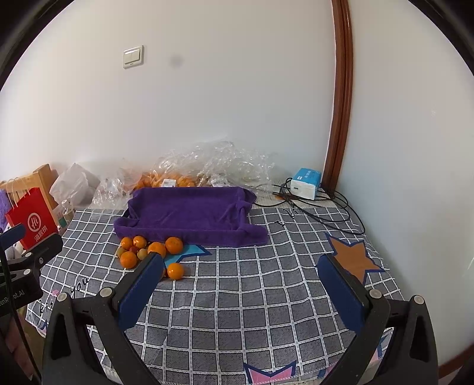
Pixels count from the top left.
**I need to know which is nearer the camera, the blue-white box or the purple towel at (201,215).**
The purple towel.

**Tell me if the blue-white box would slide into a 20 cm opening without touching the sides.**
Yes.

